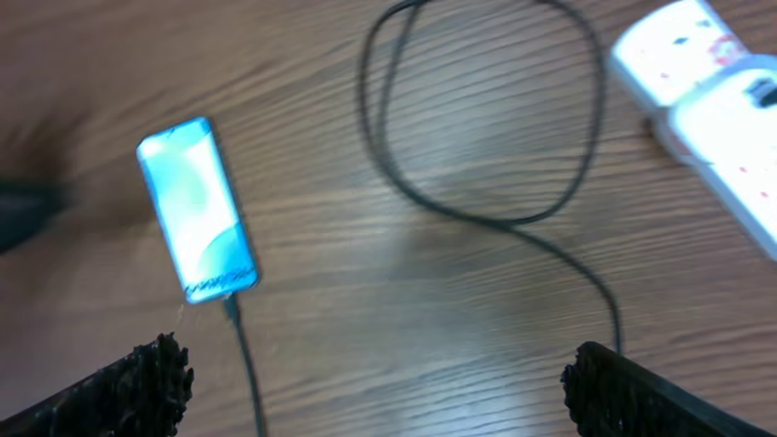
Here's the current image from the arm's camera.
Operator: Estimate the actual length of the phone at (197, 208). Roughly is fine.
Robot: Around 16 cm long.
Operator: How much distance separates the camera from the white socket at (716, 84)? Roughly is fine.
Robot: It's roughly 25 cm from the lens.
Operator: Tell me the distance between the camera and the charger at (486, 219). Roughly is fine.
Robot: It's roughly 32 cm from the lens.
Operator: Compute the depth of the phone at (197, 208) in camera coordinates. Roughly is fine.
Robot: 35 cm from the camera.
